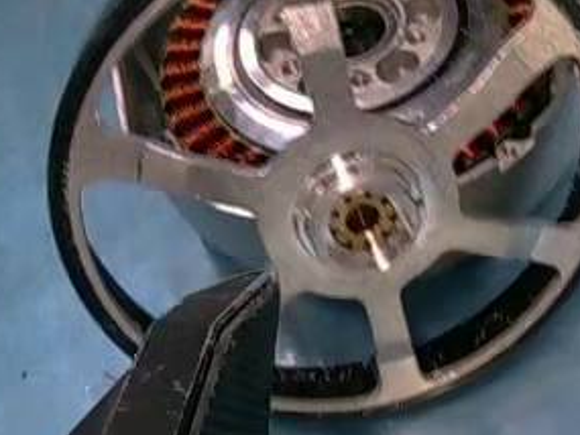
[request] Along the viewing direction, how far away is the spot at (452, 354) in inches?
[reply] 5.3
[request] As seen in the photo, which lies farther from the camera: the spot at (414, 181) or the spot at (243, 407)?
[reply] spot at (414, 181)
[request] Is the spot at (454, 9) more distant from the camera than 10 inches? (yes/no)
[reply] No.
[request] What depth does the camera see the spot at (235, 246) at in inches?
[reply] 5.4
